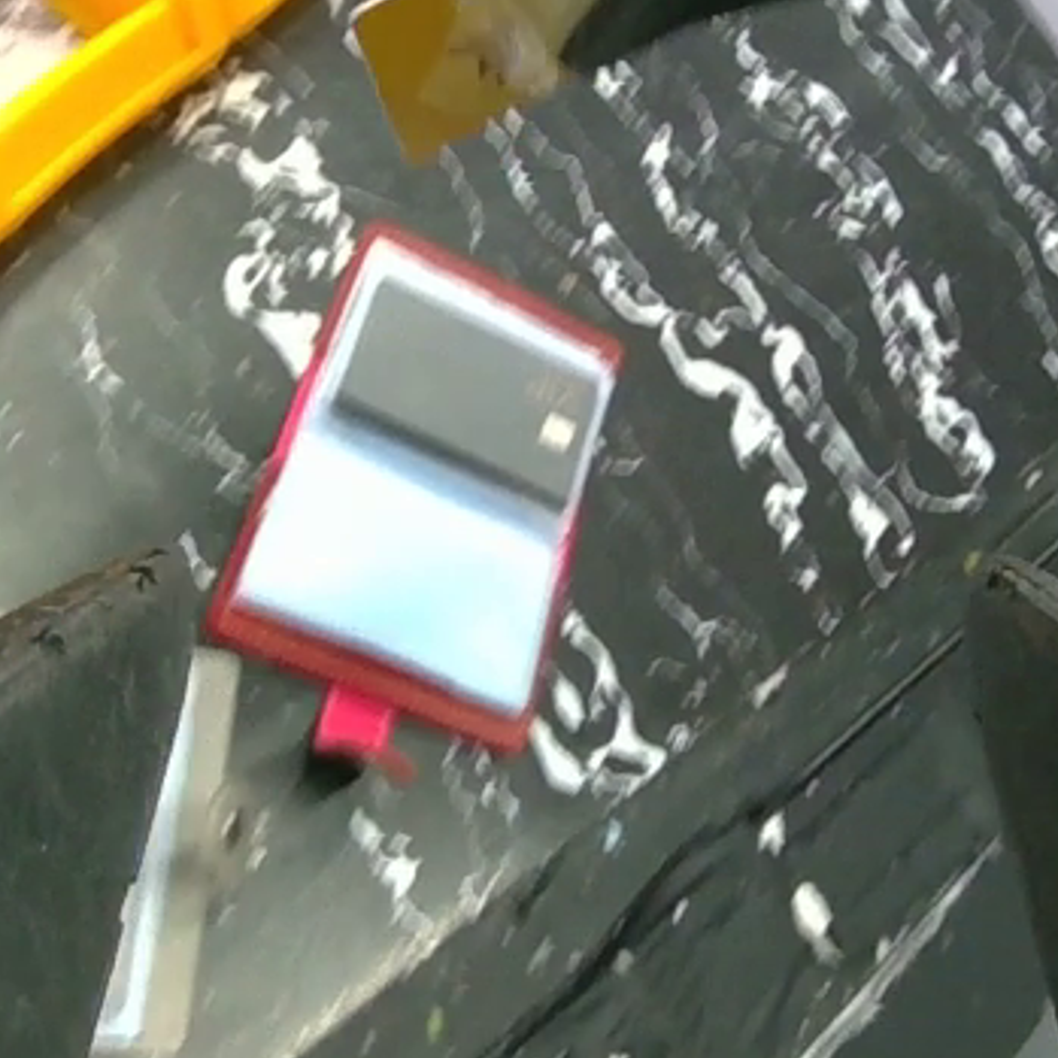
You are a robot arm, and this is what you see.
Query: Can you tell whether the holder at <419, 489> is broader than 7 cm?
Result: yes
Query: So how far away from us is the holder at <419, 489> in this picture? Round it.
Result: 42 cm, roughly.
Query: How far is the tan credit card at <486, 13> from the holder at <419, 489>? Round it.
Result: I get 18 cm.
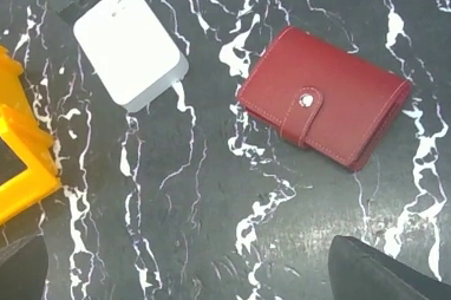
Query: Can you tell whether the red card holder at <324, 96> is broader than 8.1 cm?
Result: yes
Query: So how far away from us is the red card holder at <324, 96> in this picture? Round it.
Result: 37 cm, roughly.
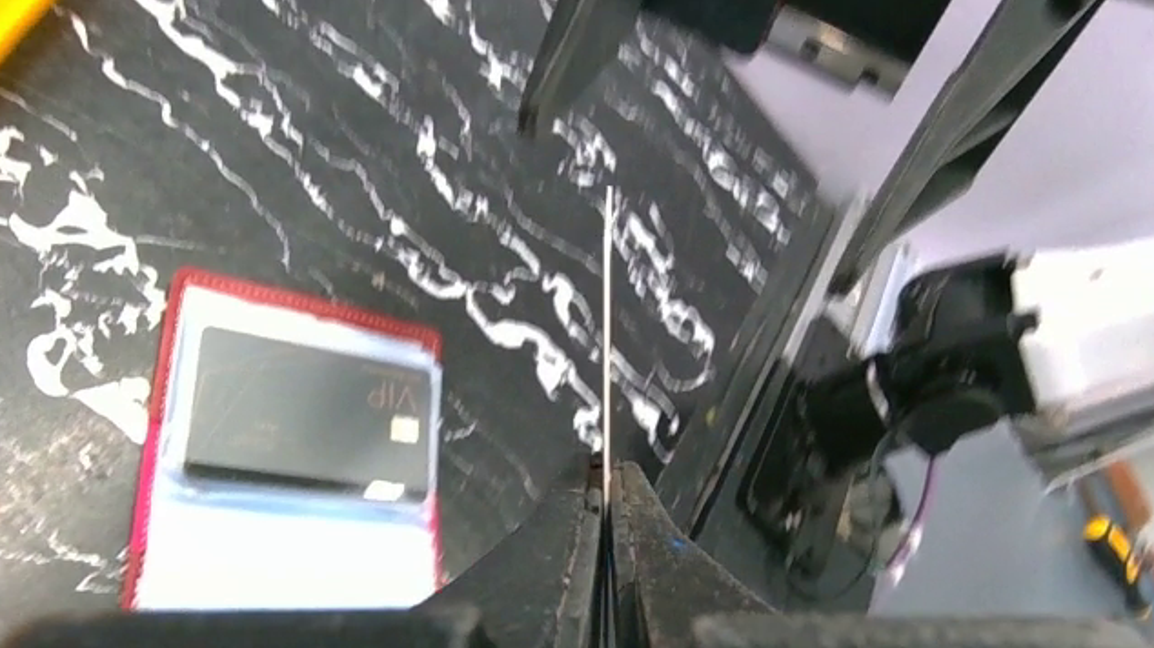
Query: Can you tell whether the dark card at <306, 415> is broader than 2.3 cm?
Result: yes
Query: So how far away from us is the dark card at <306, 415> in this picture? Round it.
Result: 28 cm, roughly.
